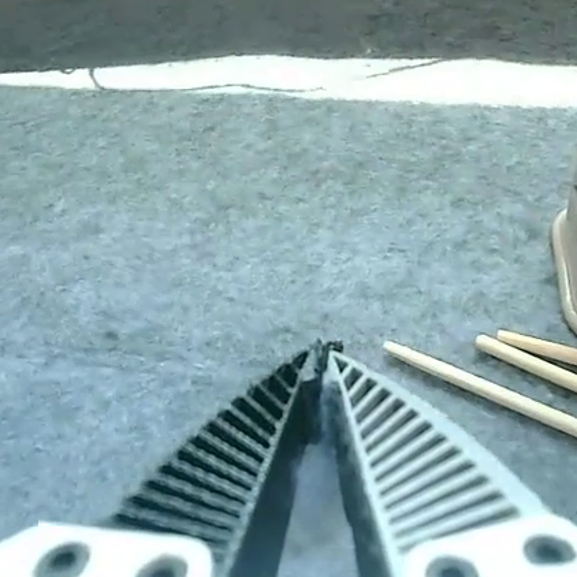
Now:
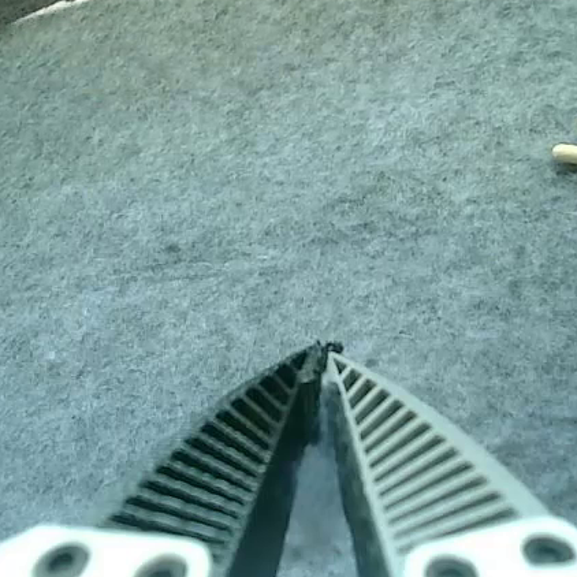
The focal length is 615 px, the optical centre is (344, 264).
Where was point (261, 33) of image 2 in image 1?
[243, 158]
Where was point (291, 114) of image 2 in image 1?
[255, 238]
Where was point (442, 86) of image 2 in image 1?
[394, 251]
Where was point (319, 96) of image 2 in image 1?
[284, 229]
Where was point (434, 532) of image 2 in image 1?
on the gripper
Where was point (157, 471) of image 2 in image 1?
on the gripper
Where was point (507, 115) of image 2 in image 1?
[446, 292]
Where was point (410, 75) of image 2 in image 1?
[368, 234]
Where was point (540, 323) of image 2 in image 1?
hidden
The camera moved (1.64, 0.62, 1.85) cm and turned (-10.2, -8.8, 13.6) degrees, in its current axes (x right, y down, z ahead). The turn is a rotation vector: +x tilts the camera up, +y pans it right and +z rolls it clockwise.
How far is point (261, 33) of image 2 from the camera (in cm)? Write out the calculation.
Match in image 1: (243, 158)
Lens distortion: small
With the camera's turn undone = (243, 158) rotated by (10.2, 8.8, -13.6) degrees = (300, 61)
Shift in x = 300 − 261 = 39 px
Pixels from centre = 300 − 344 = -44 px
Depth = (focal length × move right − pixels from centre × move ahead) ÷ shift = (615 × 1.64 − (-44) × 1.85) ÷ 39 = (1008.6 − (-81.4)) ÷ 39 = 1090 ÷ 39 = 27.9 cm
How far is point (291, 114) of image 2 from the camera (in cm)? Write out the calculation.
Match in image 1: (255, 238)
Lens distortion: small
With the camera's turn undone = (255, 238) rotated by (10.2, 8.8, -13.6) degrees = (332, 139)
Shift in x = 332 − 291 = 41 px
Pixels from centre = 332 − 344 = -12 px
Depth = (focal length × move right − pixels from centre × move ahead) ÷ shift = (615 × 1.64 − (-12) × 1.85) ÷ 41 = (1008.6 − (-22.2)) ÷ 41 = 1030.8 ÷ 41 = 25.1 cm
